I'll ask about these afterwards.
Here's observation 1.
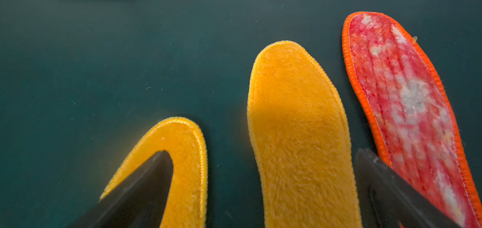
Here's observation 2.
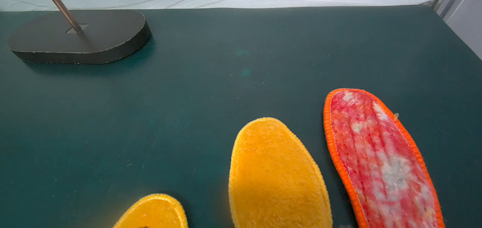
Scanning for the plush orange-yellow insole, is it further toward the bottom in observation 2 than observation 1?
Yes.
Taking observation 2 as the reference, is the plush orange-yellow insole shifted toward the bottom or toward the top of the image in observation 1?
Toward the top.
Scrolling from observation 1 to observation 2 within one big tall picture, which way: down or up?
Up.
